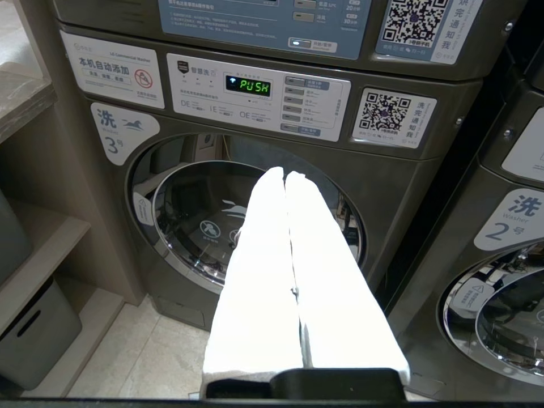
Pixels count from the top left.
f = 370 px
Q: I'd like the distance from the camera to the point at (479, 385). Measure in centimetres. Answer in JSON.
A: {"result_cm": 99.5}
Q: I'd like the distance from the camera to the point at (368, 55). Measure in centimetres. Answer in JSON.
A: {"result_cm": 49.5}
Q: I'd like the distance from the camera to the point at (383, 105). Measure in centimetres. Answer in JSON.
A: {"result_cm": 54.5}
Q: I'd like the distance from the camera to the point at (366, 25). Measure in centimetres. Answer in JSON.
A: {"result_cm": 46.8}
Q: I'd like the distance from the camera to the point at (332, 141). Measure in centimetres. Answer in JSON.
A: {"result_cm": 59.9}
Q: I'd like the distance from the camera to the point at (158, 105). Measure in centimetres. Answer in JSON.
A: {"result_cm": 61.9}
